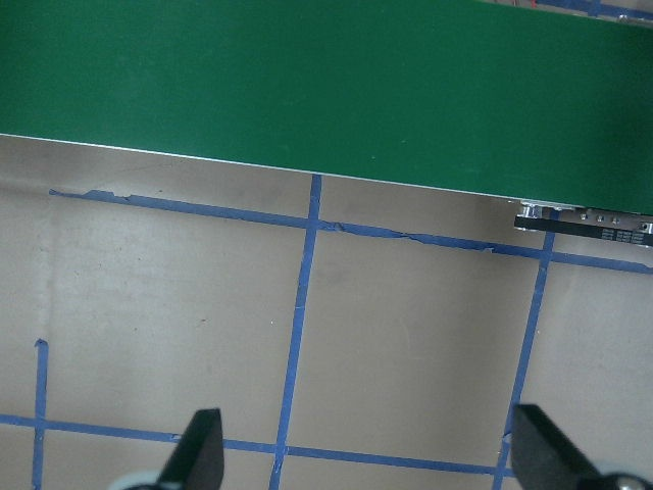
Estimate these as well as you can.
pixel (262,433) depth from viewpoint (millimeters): 496
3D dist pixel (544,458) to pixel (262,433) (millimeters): 418
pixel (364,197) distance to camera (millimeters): 463
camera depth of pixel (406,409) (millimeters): 499
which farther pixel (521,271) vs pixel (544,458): pixel (521,271)
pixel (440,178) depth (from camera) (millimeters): 390
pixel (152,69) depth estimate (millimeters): 370
